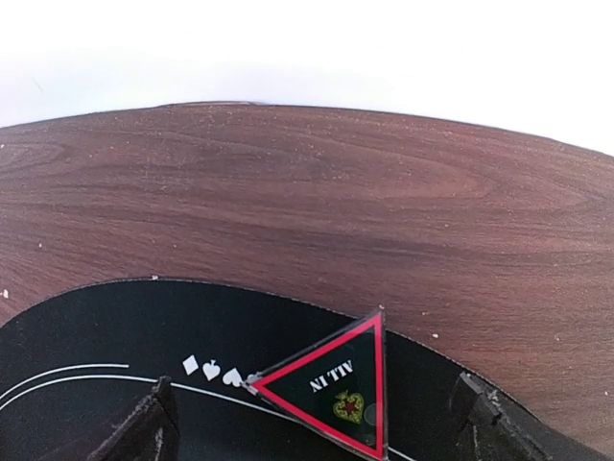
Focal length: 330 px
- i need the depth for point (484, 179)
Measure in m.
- 0.176 meters
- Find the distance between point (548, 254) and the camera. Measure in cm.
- 14.9 centimeters
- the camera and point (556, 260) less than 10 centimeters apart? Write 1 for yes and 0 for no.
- 0
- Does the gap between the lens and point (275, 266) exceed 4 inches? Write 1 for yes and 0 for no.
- 1
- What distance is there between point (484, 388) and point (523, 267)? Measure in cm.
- 9.7 centimeters
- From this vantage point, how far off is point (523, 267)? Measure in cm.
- 14.7 centimeters
